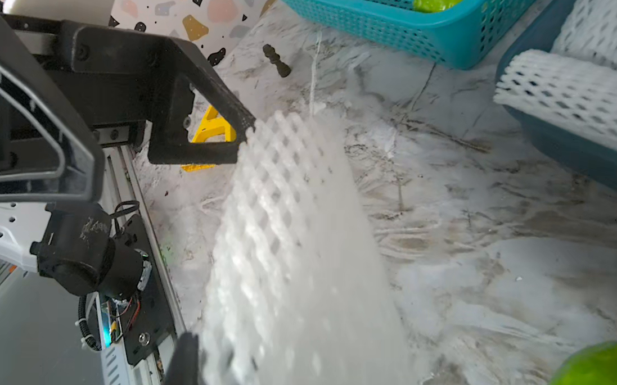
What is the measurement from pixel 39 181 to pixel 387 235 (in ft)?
1.014

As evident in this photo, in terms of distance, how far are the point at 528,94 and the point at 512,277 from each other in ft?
0.394

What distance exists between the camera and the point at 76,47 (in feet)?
0.465

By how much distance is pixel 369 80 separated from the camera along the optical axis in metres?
0.461

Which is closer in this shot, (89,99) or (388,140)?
(89,99)

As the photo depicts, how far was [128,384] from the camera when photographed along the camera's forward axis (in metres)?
0.427

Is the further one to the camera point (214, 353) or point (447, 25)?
point (447, 25)

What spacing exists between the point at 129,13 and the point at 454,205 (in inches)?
22.13

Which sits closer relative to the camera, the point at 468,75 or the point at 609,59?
the point at 609,59

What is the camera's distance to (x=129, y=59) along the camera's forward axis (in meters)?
0.168

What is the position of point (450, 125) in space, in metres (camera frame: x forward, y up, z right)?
(0.393, 0.062, 0.125)

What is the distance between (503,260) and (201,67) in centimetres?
26.1

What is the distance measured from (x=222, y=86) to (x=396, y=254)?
0.783ft

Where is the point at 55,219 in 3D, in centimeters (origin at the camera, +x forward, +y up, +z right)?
(38.1, -3.2, -28.4)

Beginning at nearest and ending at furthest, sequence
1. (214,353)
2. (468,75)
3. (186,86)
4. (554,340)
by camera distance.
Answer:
1. (214,353)
2. (186,86)
3. (554,340)
4. (468,75)

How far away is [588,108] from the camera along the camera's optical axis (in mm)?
271

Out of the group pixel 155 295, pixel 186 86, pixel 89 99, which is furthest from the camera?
pixel 155 295

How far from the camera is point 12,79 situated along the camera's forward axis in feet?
0.310

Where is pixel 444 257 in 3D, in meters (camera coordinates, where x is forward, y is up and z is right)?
(0.346, -0.044, 0.100)

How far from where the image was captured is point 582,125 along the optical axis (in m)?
0.273

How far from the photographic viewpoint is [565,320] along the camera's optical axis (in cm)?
30.1

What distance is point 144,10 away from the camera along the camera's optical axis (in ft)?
1.934

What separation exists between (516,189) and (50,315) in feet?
2.073
